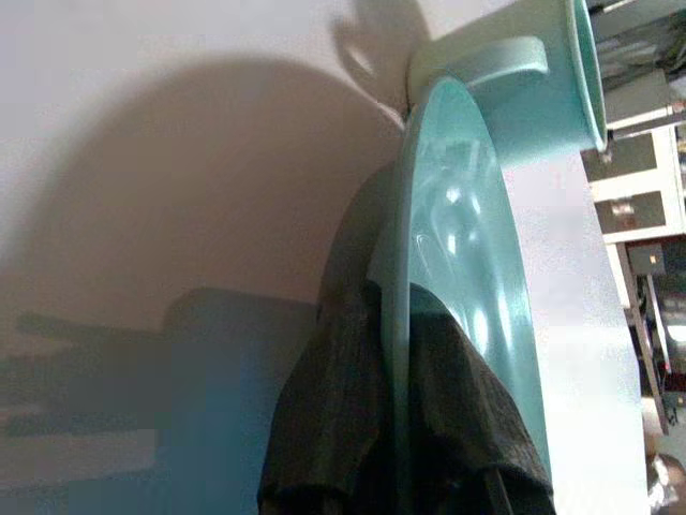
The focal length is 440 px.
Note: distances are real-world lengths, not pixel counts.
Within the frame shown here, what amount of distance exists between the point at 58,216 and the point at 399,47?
16.7cm

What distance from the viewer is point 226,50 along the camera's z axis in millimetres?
120

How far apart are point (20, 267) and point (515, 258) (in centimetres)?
20.2

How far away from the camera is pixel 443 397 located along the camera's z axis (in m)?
0.06

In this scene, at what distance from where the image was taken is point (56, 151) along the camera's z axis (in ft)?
0.28

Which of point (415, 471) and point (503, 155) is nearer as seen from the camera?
point (415, 471)

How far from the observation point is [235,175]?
0.12 m

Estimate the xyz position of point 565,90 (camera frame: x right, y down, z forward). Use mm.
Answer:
(91, -69, 178)

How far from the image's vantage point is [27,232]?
8.0cm

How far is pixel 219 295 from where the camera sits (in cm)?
10.9

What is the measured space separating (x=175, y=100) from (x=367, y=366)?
0.08 metres

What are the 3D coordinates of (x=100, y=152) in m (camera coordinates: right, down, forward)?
(-0.052, -0.022, 0.092)

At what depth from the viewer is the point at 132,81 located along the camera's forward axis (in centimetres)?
9.9

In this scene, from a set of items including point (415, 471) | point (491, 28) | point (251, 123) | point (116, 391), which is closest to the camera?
point (415, 471)

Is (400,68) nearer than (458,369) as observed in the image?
No

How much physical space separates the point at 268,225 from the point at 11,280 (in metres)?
0.06

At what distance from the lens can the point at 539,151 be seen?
0.20 metres

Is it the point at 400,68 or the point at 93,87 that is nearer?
the point at 93,87

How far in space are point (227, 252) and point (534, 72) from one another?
14.7 centimetres

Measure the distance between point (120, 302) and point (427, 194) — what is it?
4.73 inches

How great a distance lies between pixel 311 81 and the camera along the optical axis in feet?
0.49

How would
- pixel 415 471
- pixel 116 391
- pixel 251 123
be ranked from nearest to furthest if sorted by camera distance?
pixel 415 471, pixel 116 391, pixel 251 123

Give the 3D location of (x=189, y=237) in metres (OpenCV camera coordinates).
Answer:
(-0.038, -0.005, 0.105)
